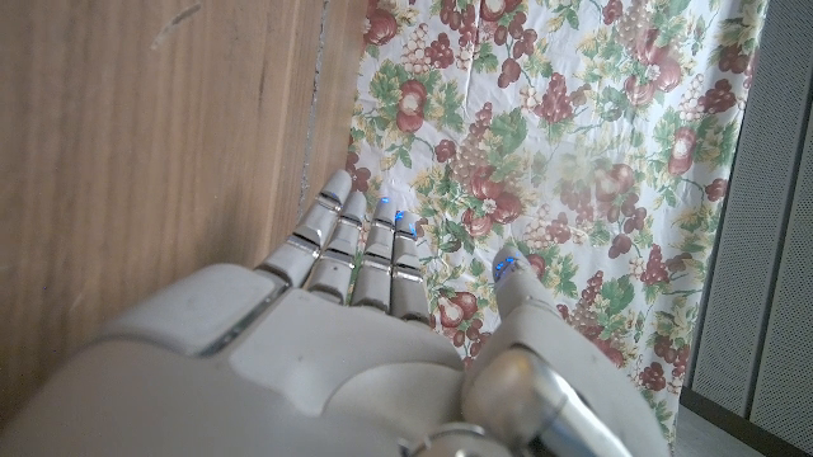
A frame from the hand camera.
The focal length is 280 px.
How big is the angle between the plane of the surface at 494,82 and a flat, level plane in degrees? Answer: 88
